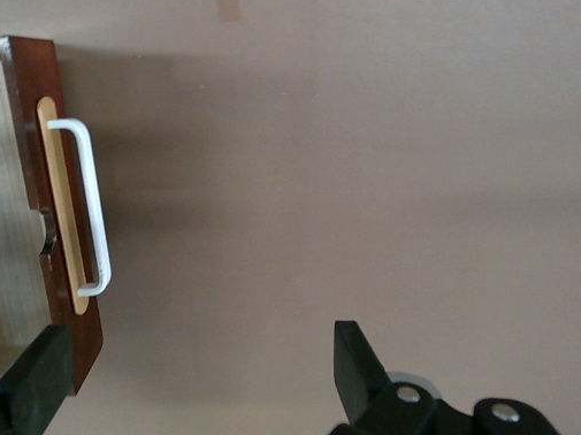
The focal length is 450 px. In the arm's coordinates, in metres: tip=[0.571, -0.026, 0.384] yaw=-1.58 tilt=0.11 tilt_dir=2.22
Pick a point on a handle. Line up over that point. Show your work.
Handle: pixel (91, 206)
Where the gripper would land: (248, 135)
Error right in the picture ~ -0.148 m
Error up in the picture ~ -0.049 m
Picture right, in the arm's axes = (cos(yaw), sin(yaw)) = (cos(-1.58), sin(-1.58)) = (-0.009, -1.000)
Picture up, in the arm's axes = (-sin(yaw), cos(yaw)) = (1.000, -0.009)
Move = error right * picture right + error up * picture up = -0.148 * (-0.009, -1.000) + (-0.049) * (1.000, -0.009) = (-0.048, 0.148) m
Target = tip + move = (0.571, -0.026) + (-0.048, 0.148) = (0.523, 0.122) m
Length of the move = sqrt((-0.048)**2 + 0.148**2) = 0.156 m
Lined up already (within 0.02 m)? 0.156 >= 0.02, so no
